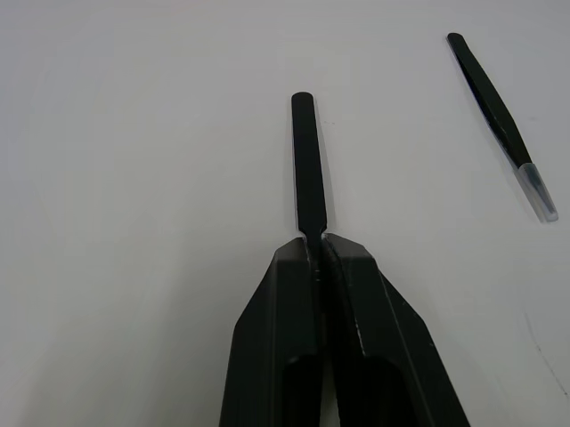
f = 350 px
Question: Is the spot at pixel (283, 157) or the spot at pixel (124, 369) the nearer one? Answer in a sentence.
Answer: The spot at pixel (283, 157) and the spot at pixel (124, 369) differ in depth, and the closer of them is the spot at pixel (124, 369).

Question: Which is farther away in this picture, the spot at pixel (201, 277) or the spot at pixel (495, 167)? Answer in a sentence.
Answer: Between the spot at pixel (201, 277) and the spot at pixel (495, 167), the greater distance from the camera belongs to the spot at pixel (495, 167).

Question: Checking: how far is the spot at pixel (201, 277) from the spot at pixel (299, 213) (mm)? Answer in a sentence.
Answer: Going straight from the spot at pixel (201, 277) to the spot at pixel (299, 213) covers 33 millimetres.

